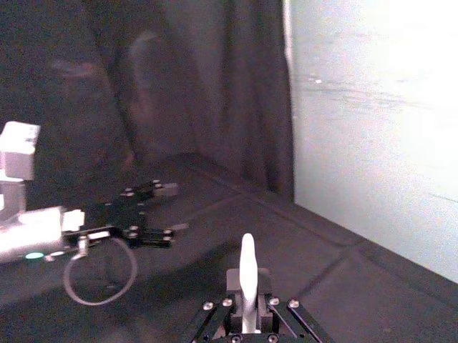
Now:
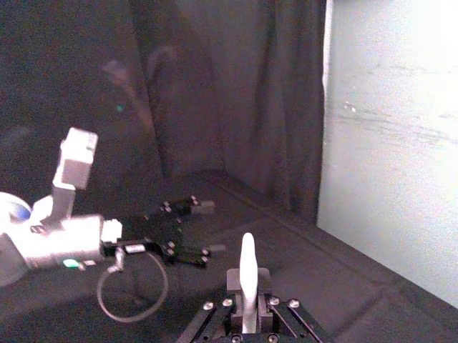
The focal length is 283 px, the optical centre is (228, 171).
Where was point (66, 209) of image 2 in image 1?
[19, 202]
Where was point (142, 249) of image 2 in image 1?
[107, 234]
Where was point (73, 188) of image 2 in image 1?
[21, 181]
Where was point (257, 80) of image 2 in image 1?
[221, 59]
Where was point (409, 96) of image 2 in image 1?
[368, 63]
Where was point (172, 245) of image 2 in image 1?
[135, 228]
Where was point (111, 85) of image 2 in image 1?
[69, 75]
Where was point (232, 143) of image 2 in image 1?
[202, 125]
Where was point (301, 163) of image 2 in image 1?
[273, 139]
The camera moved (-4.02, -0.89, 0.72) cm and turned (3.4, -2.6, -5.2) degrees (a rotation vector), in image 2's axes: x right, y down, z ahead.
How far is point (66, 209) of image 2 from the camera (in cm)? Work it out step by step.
In image 1: (19, 202)
Lens distortion: small
Without the rotation = (19, 202) rotated by (-3.4, 2.6, 5.2) degrees = (34, 200)
Shift in x = 34 - 66 = -32 px
Pixels from centre = 34 - 228 = -194 px
Depth = (focal length * move right - pixels from centre * move ahead) / shift = (283 * (-4.02) - (-194) * 0.72) / (-32) = (-1137.66 - (-139.68)) / (-32) = -997.98 / (-32) = 31.2 cm
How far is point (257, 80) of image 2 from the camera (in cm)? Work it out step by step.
In image 1: (221, 59)
Lens distortion: small
Without the rotation = (221, 59) rotated by (-3.4, 2.6, 5.2) degrees = (243, 78)
Shift in x = 243 - 257 = -14 px
Pixels from centre = 243 - 228 = 15 px
Depth = (focal length * move right - pixels from centre * move ahead) / shift = (283 * (-4.02) - 15 * 0.72) / (-14) = (-1137.66 - 10.8) / (-14) = -1148.46 / (-14) = 82.0 cm
